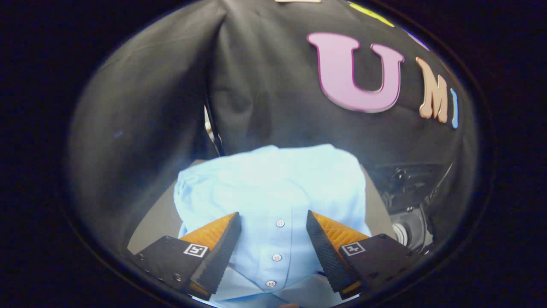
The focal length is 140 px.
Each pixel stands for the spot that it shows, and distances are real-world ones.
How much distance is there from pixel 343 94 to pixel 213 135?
48.5cm

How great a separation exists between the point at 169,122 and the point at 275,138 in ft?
1.192

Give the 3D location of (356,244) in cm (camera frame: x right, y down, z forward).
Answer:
(5.2, 6.4, 6.5)

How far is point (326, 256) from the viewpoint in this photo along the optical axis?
0.245 feet

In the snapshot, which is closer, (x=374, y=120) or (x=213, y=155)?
(x=374, y=120)

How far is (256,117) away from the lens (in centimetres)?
46.8

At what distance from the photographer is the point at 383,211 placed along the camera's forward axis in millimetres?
159

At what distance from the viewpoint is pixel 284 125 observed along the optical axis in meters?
0.475

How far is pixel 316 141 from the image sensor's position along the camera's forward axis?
0.490 metres

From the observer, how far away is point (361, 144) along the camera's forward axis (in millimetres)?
454

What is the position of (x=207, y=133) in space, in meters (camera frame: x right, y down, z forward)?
(-0.251, -0.108, 0.450)

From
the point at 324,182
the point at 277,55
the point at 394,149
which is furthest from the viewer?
the point at 394,149

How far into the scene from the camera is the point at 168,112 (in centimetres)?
26.9

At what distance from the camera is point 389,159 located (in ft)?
1.501

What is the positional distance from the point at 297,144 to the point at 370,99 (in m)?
0.327

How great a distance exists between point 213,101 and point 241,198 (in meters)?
0.424

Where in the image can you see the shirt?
(273, 188)

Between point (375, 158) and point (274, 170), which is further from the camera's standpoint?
point (375, 158)
